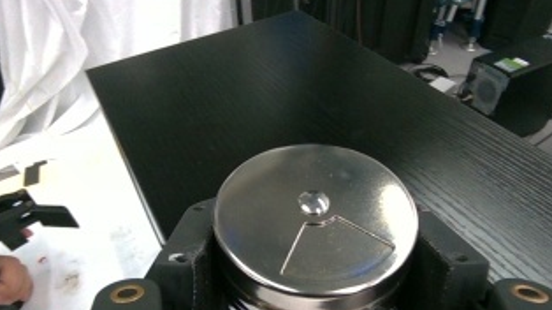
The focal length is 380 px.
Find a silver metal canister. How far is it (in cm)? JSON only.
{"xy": [317, 210], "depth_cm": 8.1}
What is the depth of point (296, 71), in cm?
28.0
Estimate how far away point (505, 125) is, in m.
1.48
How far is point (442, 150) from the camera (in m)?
0.21
